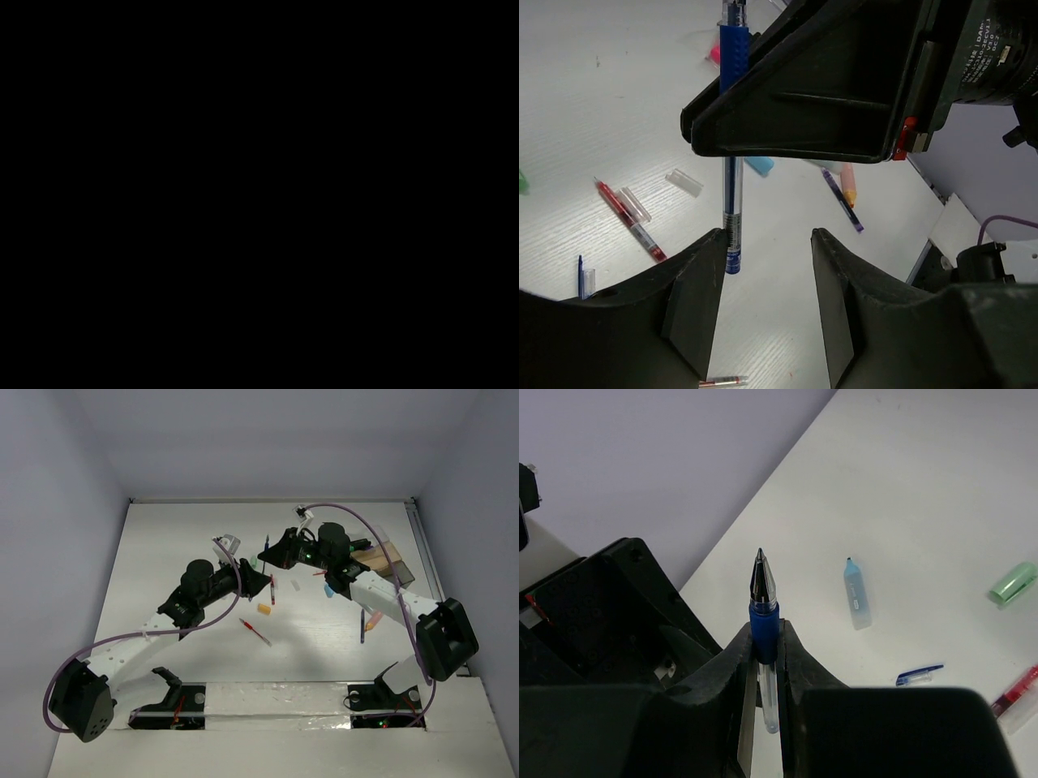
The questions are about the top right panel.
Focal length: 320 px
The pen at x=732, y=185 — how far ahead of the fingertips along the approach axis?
9mm
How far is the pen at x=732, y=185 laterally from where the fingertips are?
left by 15mm
